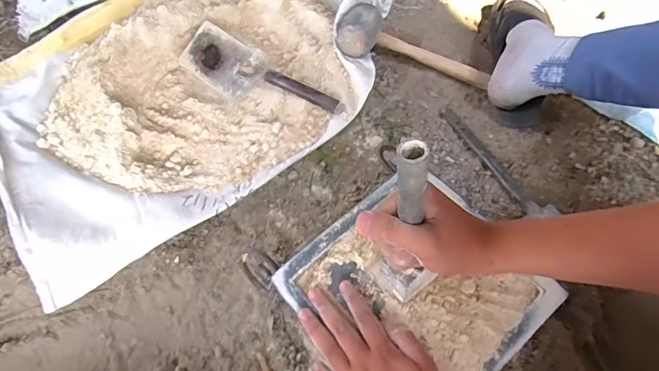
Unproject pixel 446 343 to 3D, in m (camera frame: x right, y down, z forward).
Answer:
(0.127, 0.172, 0.496)

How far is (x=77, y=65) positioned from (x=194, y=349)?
54.5 centimetres

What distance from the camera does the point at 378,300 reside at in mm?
524

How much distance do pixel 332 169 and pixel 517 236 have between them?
1.307 feet

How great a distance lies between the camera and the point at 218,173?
2.410 ft

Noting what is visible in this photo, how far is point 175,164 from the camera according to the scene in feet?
2.438

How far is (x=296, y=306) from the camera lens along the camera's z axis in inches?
20.67

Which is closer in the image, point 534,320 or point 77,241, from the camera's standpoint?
point 534,320

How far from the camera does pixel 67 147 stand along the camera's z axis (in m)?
0.746

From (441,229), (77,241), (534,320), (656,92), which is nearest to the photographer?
(441,229)

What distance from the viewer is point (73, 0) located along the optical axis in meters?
0.903

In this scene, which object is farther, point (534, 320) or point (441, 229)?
point (534, 320)

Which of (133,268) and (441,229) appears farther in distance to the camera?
(133,268)

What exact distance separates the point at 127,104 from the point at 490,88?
0.613 m

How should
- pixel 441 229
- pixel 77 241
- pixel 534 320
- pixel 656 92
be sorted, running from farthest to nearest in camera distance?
pixel 77 241 → pixel 656 92 → pixel 534 320 → pixel 441 229

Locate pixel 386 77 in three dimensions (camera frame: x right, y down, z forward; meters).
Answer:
(0.106, -0.200, 0.848)

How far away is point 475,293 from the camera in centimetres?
51.4

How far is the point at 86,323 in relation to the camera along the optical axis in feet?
2.142

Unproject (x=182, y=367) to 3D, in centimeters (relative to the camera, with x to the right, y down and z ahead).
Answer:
(-19.7, 24.3, 61.1)

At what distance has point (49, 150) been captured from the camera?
0.749m

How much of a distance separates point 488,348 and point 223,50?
2.098 ft

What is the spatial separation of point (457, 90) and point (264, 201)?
0.407 m

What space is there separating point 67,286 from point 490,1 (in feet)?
3.023
